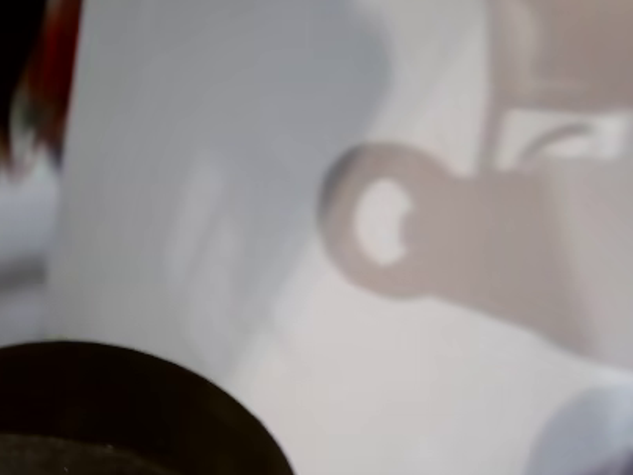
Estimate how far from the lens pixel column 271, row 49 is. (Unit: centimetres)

Around 26.9 centimetres.

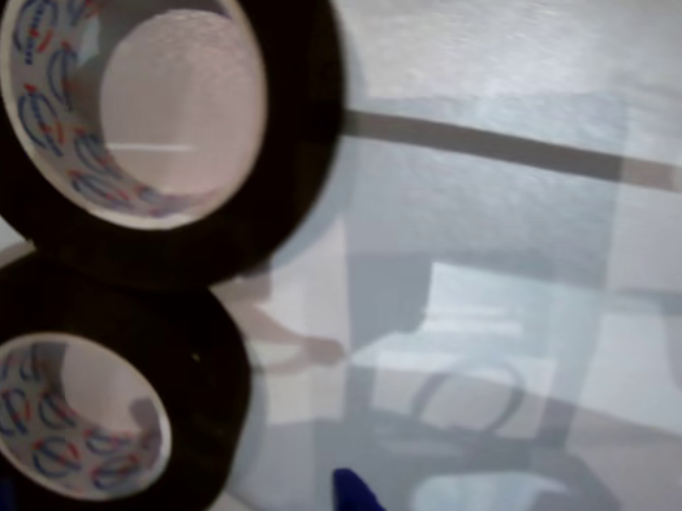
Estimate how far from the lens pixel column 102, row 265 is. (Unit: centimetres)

Around 8.2 centimetres.

